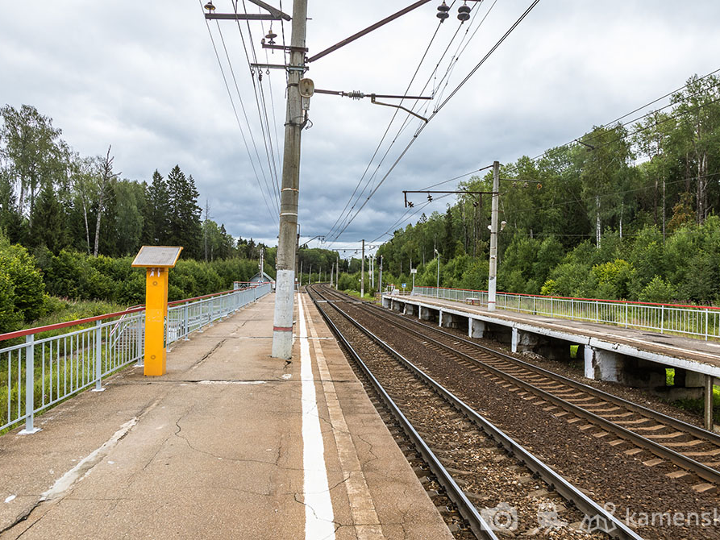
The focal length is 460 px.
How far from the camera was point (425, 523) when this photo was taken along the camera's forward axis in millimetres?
3392

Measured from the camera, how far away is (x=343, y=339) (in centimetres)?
1554

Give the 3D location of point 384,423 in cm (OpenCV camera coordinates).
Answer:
(35, 214, 635)

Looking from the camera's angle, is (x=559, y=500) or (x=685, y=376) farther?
(x=685, y=376)

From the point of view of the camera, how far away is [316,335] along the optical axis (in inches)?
627

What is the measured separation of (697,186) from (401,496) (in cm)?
4346

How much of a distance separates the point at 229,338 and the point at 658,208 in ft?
150

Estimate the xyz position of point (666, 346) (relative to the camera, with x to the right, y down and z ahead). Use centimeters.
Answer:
(699, 174, 1029)

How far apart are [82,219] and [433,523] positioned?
5978 cm

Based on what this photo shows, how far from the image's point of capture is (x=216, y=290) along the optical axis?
56.9 m

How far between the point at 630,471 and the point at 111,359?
306 inches

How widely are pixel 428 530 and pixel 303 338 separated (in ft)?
38.7

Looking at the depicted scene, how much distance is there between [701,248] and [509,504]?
98.4 ft

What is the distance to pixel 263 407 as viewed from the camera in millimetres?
6178

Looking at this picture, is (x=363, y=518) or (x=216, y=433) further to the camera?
(x=216, y=433)

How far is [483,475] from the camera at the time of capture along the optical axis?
488 cm

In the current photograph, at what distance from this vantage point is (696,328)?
13.5 metres

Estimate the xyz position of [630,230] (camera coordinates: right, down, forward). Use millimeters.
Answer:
(25646, -3689, 42717)

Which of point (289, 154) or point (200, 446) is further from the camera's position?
point (289, 154)

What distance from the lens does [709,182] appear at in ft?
130

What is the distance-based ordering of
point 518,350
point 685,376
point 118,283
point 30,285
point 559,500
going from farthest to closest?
point 118,283 > point 30,285 > point 518,350 > point 685,376 > point 559,500

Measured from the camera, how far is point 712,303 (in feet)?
78.3

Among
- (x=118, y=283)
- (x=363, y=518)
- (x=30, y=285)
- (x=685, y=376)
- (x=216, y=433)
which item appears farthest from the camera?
(x=118, y=283)
